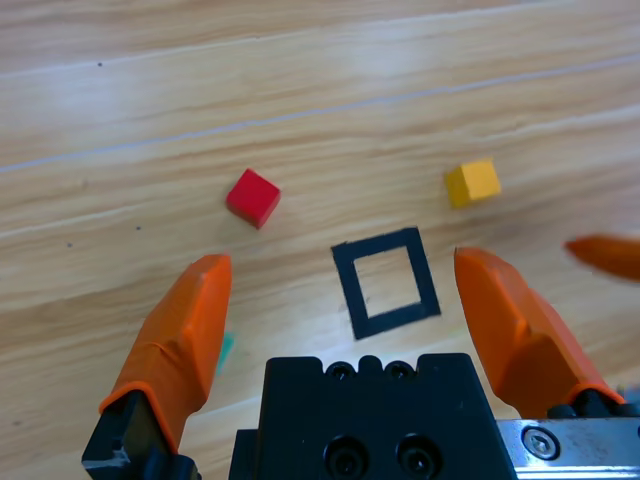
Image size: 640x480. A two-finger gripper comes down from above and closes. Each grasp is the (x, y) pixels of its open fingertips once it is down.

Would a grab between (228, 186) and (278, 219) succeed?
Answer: Yes

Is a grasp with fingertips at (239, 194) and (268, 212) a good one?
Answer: No

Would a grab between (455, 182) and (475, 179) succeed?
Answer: No

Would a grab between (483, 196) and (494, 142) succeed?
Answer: No

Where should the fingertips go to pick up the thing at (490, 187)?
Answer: [[452, 214], [462, 158]]

